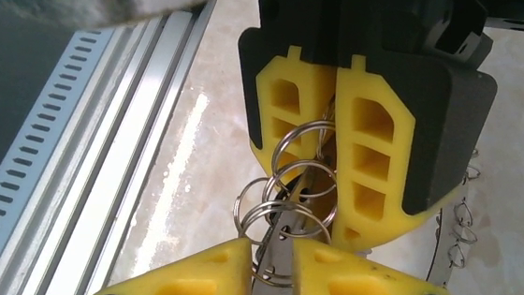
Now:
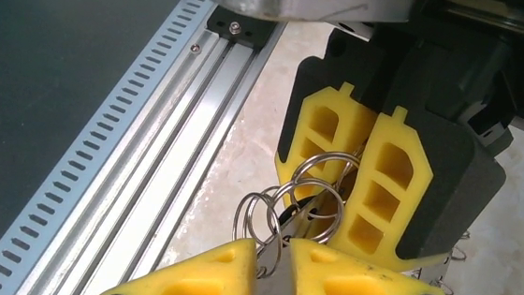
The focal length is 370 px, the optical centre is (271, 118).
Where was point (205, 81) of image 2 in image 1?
[146, 54]
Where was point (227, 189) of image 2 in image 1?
[184, 159]
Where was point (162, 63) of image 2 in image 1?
[98, 42]
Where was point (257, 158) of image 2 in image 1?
[210, 124]
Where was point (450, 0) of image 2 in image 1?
moved
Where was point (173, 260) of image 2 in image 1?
[137, 240]
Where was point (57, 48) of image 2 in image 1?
out of view
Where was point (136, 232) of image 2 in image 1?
[95, 218]
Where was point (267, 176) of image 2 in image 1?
[222, 140]
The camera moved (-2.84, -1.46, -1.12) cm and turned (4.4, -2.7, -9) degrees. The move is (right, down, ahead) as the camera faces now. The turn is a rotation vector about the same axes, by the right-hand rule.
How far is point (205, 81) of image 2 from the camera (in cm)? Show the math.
Same point in image 1: (146, 54)
Lens distortion: small
Corrected for the turn = (146, 54) rotated by (-4.4, 2.7, 9) degrees = (175, 67)
Parallax in x = 175 − 205 = -30 px
Pixels from centre = 175 − 271 = -96 px
Depth = (focal length × move right − pixels from centre × move ahead) ÷ parallax = (370 × (-2.84) − (-96) × (-1.12)) ÷ (-30) = (-1050.8 − 107.52) ÷ (-30) = -1158.32 ÷ (-30) = 38.6 cm
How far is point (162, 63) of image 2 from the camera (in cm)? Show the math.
Same point in image 1: (98, 42)
Lens distortion: small
Corrected for the turn = (98, 42) rotated by (-4.4, 2.7, 9) degrees = (132, 49)
Parallax in x = 132 − 162 = -30 px
Pixels from centre = 132 − 271 = -139 px
Depth = (focal length × move right − pixels from centre × move ahead) ÷ parallax = (370 × (-2.84) − (-139) × (-1.12)) ÷ (-30) = (-1050.8 − 155.68) ÷ (-30) = -1206.48 ÷ (-30) = 40.2 cm
